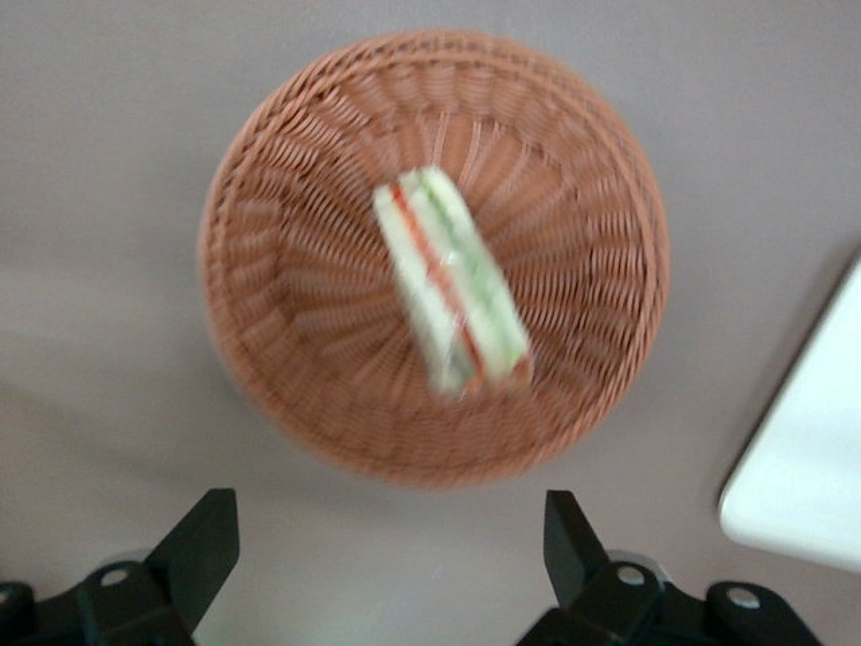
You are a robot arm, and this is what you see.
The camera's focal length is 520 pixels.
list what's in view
woven basket, sandwich, pale flat object with rounded corner, two black gripper jaws
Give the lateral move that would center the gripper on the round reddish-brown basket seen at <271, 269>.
0.101 metres left, roughly.
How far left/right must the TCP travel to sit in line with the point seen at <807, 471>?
0.321 metres right, approximately.
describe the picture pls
A slightly blurry top-down view of a sandwich in a round reddish-brown woven basket, with black gripper jaws at the bottom and part of a pale, round-cornered object at the right edge.
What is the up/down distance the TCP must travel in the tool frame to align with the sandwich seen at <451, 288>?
0.054 metres up in the tool frame.
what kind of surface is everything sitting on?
A plain, smooth grey surface.
